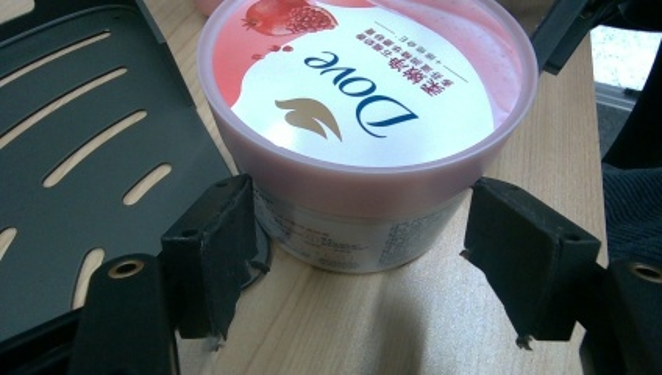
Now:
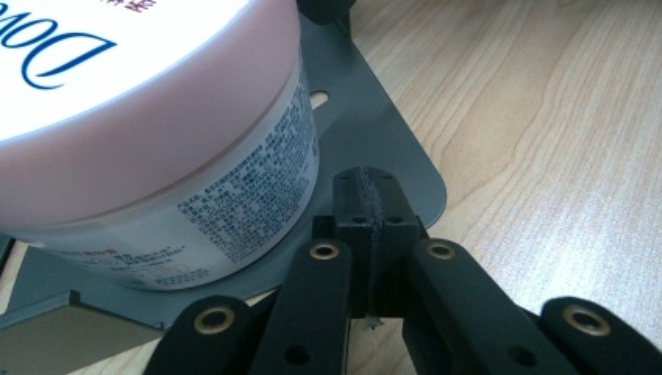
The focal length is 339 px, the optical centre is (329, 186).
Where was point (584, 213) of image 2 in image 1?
hidden
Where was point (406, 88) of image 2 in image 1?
hidden
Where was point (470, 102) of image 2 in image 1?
hidden
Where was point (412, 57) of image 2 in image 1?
hidden
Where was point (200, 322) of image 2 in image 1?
on the gripper
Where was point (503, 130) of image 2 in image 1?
hidden
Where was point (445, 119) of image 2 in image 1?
hidden
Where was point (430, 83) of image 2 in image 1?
hidden
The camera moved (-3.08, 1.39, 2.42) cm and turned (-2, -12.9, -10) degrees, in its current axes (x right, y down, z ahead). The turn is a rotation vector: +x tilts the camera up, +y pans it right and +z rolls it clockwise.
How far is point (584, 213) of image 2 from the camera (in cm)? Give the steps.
Match in image 1: hidden, so can't triangulate
Depth ≈ 10.8 cm
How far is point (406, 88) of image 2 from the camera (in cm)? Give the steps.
Match in image 1: hidden, so can't triangulate
Depth ≈ 14.3 cm
